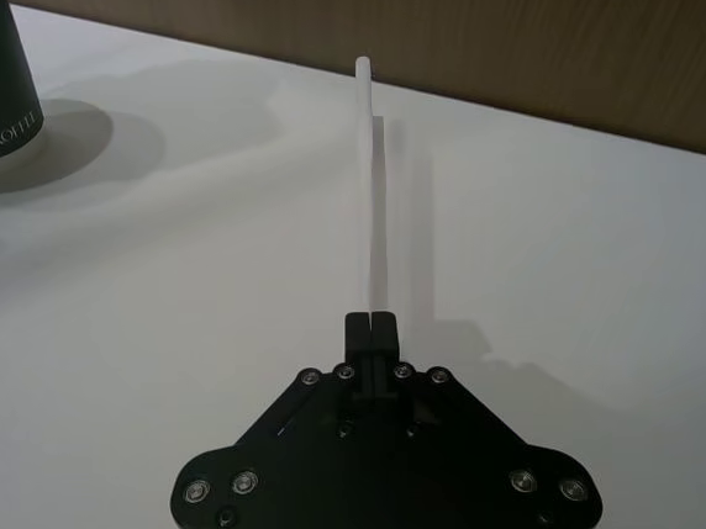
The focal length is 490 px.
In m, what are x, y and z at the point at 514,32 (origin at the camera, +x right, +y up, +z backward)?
(0.096, 0.139, -0.288)

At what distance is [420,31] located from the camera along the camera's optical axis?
30.5 centimetres

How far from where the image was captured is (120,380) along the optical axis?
0.184 m

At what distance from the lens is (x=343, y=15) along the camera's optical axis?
1.030 feet

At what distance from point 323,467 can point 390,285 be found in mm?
124

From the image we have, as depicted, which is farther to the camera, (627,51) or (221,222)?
(627,51)

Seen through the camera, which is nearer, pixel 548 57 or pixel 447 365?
pixel 447 365

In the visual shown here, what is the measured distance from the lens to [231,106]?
31.0 cm

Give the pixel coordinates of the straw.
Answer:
(364, 94)

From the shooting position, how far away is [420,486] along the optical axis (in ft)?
0.354

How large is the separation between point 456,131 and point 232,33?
0.181 metres

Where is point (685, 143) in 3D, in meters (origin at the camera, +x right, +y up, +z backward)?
(0.203, 0.074, -0.298)

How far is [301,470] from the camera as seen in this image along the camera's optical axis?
11.2 cm

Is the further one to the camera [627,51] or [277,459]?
[627,51]

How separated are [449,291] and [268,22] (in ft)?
0.771

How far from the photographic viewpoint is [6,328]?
19.2cm

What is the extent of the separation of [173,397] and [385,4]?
0.855ft

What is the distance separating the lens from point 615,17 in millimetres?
266
